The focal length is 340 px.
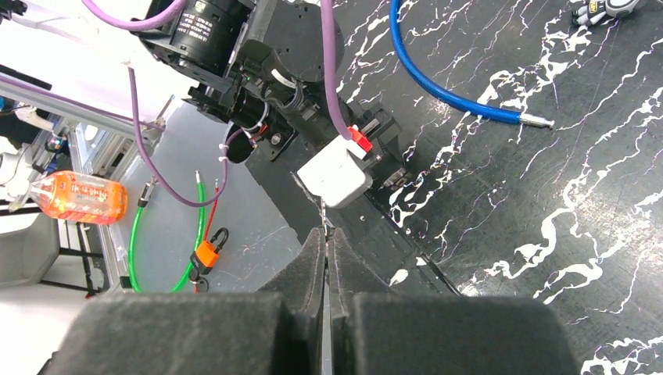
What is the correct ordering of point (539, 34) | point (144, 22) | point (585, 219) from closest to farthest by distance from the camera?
point (144, 22)
point (585, 219)
point (539, 34)

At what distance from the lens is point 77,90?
2.315 feet

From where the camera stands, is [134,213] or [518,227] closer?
[518,227]

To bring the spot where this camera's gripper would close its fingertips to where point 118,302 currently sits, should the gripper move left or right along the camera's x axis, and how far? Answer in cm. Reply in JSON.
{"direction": "left", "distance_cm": 1.9}

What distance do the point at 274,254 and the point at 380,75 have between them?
0.31 metres

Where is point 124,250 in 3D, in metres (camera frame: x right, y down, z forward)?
(-0.477, 0.137, 0.774)

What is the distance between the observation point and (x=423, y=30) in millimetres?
461

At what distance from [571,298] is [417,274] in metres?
0.15

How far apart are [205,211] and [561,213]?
1.828ft

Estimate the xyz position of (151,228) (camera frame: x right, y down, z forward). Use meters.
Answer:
(-0.392, 0.081, 0.731)

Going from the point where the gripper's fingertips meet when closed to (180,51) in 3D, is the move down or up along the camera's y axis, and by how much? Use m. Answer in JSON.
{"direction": "up", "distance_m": 0.133}

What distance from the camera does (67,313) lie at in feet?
7.00

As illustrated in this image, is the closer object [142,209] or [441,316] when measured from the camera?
[441,316]

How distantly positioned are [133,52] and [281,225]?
0.30 meters

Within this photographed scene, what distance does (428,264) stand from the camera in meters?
0.39

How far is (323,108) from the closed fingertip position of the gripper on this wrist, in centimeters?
20.4

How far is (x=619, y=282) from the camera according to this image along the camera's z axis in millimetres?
291

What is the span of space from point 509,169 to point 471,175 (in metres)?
0.04

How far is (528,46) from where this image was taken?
0.38 m

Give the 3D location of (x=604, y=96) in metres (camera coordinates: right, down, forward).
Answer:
(0.266, -0.092, 0.327)

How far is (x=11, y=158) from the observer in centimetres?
113.2

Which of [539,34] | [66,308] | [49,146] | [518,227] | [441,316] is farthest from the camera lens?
[66,308]

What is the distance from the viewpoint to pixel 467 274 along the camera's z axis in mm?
360

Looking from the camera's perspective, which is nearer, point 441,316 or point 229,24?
point 441,316

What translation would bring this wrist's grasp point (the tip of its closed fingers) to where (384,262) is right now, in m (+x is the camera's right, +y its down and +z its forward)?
(0.066, 0.069, 0.269)

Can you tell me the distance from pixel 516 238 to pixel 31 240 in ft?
8.77

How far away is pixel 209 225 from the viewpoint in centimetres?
62.0
